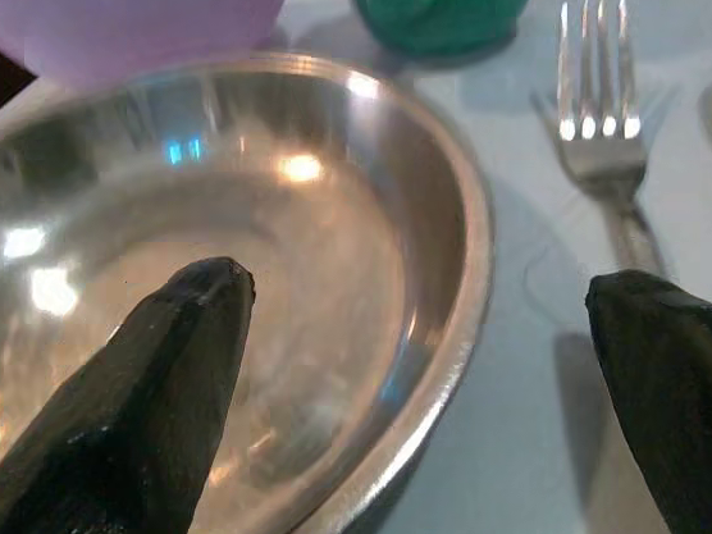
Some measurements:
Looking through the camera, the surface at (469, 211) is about 104 millimetres away.
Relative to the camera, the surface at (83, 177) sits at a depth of 167 millimetres.
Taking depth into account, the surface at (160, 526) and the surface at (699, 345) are 73 millimetres apart.
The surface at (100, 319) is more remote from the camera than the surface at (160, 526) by 77 millimetres.
